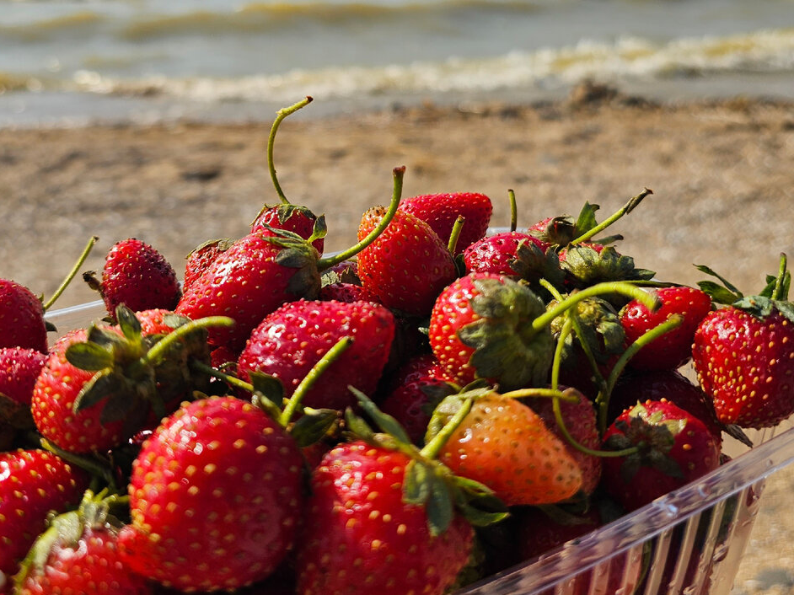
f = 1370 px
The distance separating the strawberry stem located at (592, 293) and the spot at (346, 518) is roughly 7.2 cm.
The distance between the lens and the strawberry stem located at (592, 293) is 28.7 cm.
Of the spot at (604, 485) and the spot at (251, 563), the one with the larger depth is the spot at (604, 485).
